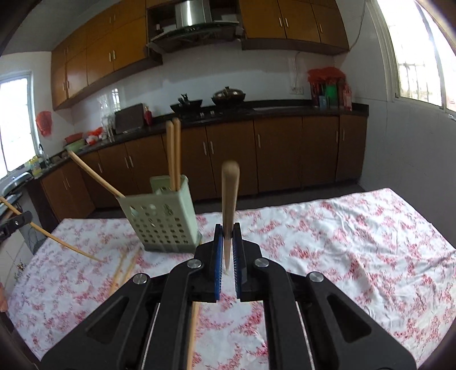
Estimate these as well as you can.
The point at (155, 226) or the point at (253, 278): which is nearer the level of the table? point at (155, 226)
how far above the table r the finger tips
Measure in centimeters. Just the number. 16.7
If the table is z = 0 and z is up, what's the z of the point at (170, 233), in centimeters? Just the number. 5.2
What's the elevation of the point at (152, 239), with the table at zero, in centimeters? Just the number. 3.6
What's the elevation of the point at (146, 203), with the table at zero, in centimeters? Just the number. 12.4
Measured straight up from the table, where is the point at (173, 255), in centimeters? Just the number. 0.0
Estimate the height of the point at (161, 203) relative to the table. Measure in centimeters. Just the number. 12.3
